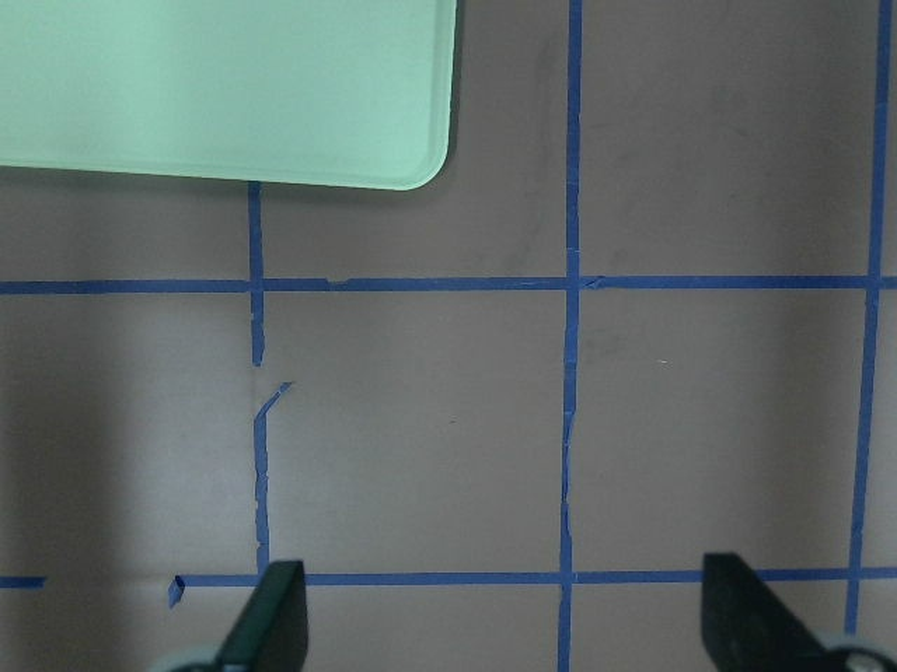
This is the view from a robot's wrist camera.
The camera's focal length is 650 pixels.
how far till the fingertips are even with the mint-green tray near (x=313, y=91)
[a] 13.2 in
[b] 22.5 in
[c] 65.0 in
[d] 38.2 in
a

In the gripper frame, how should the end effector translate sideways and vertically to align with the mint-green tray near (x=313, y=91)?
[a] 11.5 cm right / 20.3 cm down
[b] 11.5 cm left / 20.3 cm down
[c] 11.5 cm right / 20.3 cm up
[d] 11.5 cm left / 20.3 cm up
d

